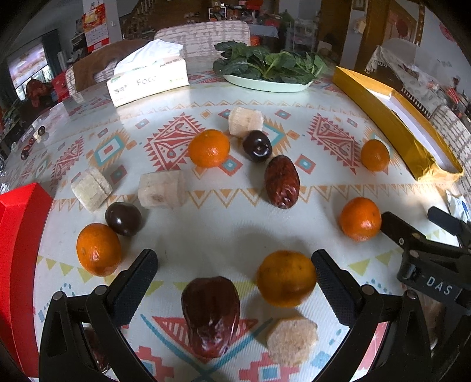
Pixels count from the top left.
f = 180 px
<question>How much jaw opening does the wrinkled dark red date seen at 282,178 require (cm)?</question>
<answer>Approx. 2.5 cm</answer>
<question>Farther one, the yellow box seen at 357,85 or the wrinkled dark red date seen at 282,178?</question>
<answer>The yellow box</answer>
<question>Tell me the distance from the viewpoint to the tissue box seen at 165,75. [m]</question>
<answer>Approx. 0.232 m</answer>
